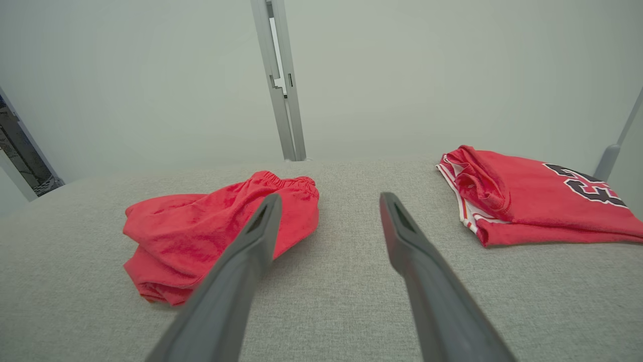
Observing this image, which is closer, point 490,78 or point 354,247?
point 354,247

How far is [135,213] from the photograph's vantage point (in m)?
0.25

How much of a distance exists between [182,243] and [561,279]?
1.129 ft

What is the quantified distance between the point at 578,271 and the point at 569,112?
702 millimetres

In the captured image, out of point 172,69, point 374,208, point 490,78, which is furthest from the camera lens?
point 172,69

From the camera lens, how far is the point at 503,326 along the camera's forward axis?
19.3 centimetres

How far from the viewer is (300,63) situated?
2.229 feet

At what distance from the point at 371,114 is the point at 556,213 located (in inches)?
20.77

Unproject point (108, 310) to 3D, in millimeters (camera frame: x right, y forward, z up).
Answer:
(-215, 242, -132)

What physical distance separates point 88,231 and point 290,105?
549 millimetres

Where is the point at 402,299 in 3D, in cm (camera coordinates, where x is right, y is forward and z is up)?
(7.3, 22.1, -10.7)

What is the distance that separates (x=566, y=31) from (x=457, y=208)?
651 millimetres

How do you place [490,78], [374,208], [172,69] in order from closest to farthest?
[374,208], [490,78], [172,69]

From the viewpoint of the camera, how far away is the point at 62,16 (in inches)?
26.46

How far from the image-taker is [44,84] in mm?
782

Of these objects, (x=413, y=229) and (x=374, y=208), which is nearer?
(x=413, y=229)

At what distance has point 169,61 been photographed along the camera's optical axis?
710 mm

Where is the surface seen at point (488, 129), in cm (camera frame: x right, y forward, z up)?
(48.9, 72.0, 14.6)

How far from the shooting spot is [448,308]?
0.06 metres

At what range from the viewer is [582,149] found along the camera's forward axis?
28.47 inches

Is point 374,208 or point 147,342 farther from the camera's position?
point 374,208

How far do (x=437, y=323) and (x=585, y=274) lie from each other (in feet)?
0.91

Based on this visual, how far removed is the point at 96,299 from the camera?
25.3 cm
